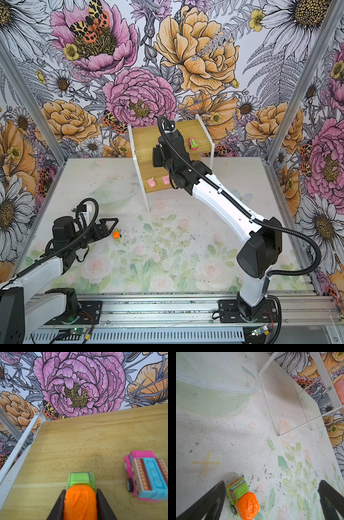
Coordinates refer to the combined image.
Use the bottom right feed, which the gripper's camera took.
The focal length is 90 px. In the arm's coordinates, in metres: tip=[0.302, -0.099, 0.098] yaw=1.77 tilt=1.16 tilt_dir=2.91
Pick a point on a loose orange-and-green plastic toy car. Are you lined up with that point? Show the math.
Loose orange-and-green plastic toy car: at (241, 497)
Spot straight below the gripper: (242, 488)
Offset right in the picture ≈ -0.001 m
Offset up in the picture ≈ -0.009 m
Picture right, in the arm's axes = (cos(yaw), sin(yaw)) = (cos(1.77), sin(1.77)) = (-0.198, 0.980)
Picture up, in the arm's axes = (-sin(yaw), cos(yaw)) = (-0.980, -0.198)
Move = offset right × picture right + offset up × picture up = -0.001 × (-0.198, 0.980) + (-0.009) × (-0.980, -0.198) = (0.009, 0.001) m
New position = tip + move = (0.302, -0.099) + (0.009, 0.001) = (0.311, -0.098) m
Length of the move = √(0.009² + 0.001²) = 0.009 m
Lined up (within 0.02 m)? 0.009 < 0.02, so yes
